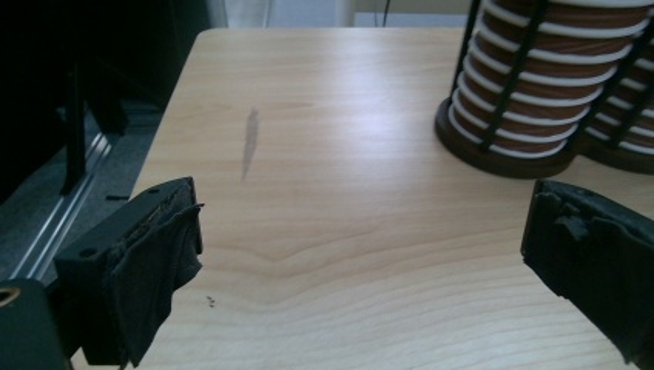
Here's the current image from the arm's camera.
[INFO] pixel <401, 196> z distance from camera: 0.223 metres
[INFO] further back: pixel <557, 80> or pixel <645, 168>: Pixel <645, 168>
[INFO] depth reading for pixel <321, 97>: 0.312 metres
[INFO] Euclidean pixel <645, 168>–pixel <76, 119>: 1.316 metres
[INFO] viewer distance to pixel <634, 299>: 0.065 metres
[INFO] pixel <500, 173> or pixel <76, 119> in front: Pixel <500, 173>
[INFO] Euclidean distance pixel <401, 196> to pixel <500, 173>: 0.078 metres
